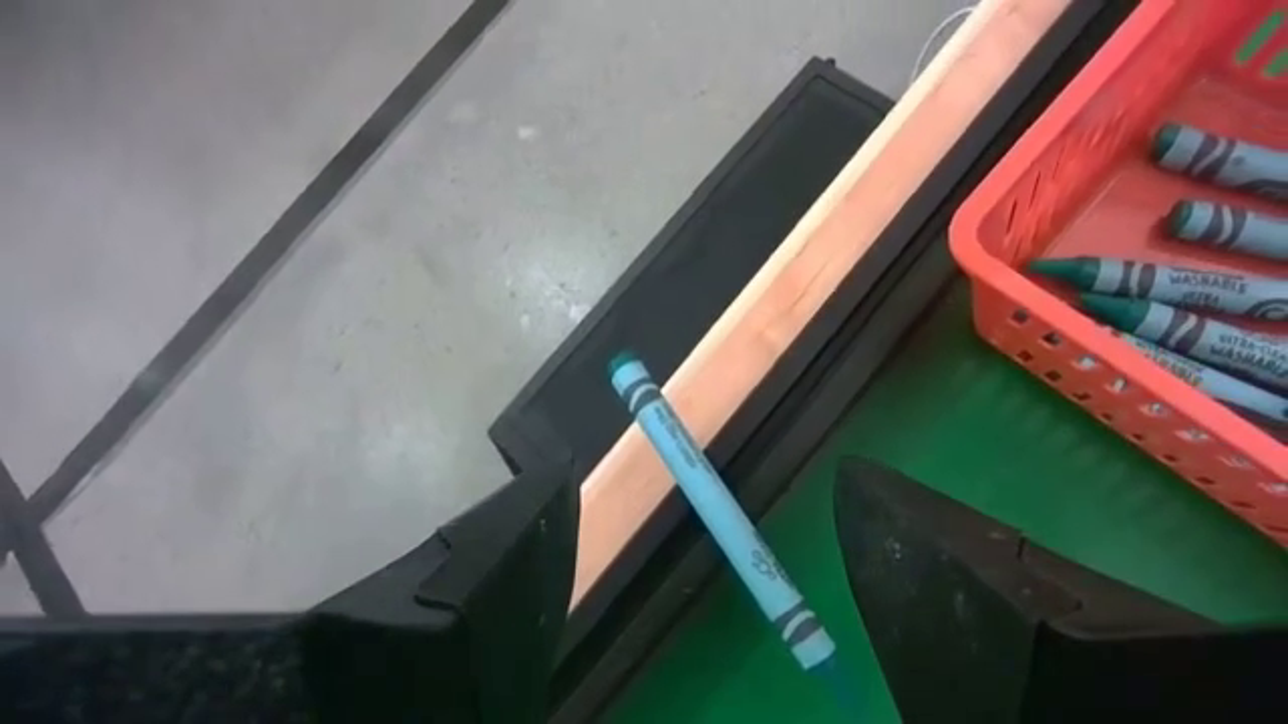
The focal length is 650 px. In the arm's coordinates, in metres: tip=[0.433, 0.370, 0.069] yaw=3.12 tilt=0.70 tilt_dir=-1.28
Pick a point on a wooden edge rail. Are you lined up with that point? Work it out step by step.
Wooden edge rail: at (808, 262)
Where the gripper would land if lowered vertically: (739, 505)
Error right in the picture ~ 0.019 m
Error up in the picture ~ 0.068 m
Picture right, in the arm's axes = (cos(yaw), sin(yaw)) = (cos(3.12), sin(3.12)) = (-1.000, 0.022)
Picture up, in the arm's axes = (-sin(yaw), cos(yaw)) = (-0.022, -1.000)
Move = error right * picture right + error up * picture up = 0.019 * (-1.000, 0.022) + 0.068 * (-0.022, -1.000) = (-0.020, -0.068) m
New position = tip + move = (0.433, 0.370) + (-0.020, -0.068) = (0.413, 0.302) m
Distance to move = sqrt((-0.020)**2 + (-0.068)**2) = 0.071 m
Lined up (within 0.02 m)? 0.071 >= 0.02, so no
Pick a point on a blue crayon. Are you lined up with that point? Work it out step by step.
Blue crayon: at (709, 501)
Where the gripper would land if lowered vertically: (739, 505)
Error right in the picture ~ -0.007 m
Error up in the picture ~ 0.001 m
Picture right, in the arm's axes = (cos(yaw), sin(yaw)) = (cos(3.12), sin(3.12)) = (-1.000, 0.022)
Picture up, in the arm's axes = (-sin(yaw), cos(yaw)) = (-0.022, -1.000)
Move = error right * picture right + error up * picture up = -0.007 * (-1.000, 0.022) + 0.001 * (-0.022, -1.000) = (0.007, -0.001) m
New position = tip + move = (0.433, 0.370) + (0.007, -0.001) = (0.440, 0.369) m
Distance to move = sqrt(0.007**2 + (-0.001)**2) = 0.007 m
Lined up (within 0.02 m)? 0.007 < 0.02, so yes
